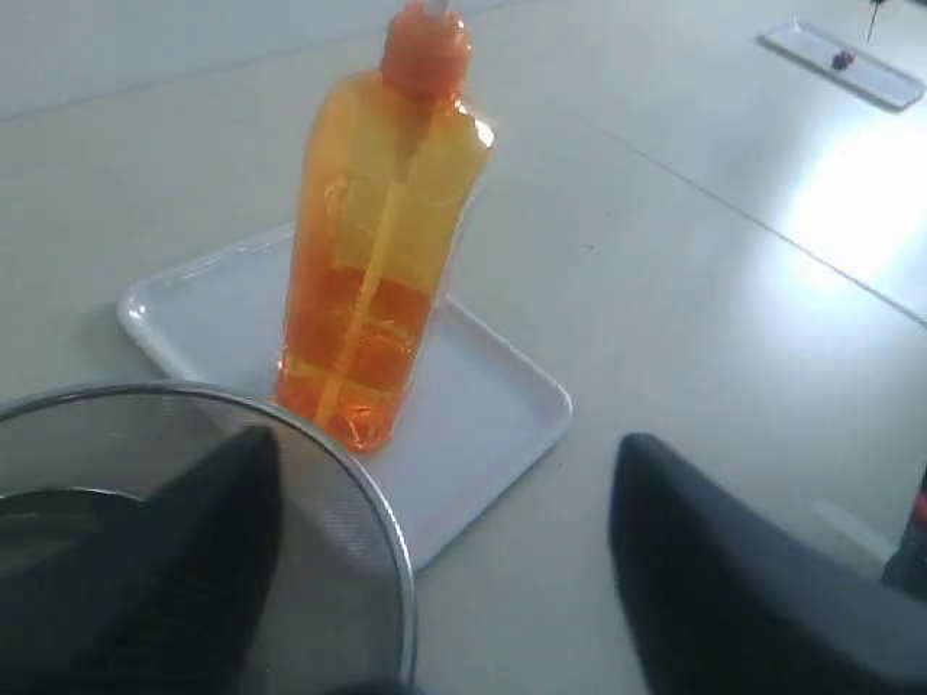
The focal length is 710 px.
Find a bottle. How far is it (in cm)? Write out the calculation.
Location: (374, 277)
Edge pixels: (301, 193), (454, 247)
Size in pixels = √((454 − 301)² + (247 − 193)²) = 162 px
True size ≈ 7.3 cm
Distance = focal length × true size ÷ size in pixels = 710 × 7.3 ÷ 162 = 32.0 cm
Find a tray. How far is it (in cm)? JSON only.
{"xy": [485, 413], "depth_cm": 47.3}
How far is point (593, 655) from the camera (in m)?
0.37
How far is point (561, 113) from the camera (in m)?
0.84
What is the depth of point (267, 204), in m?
0.60
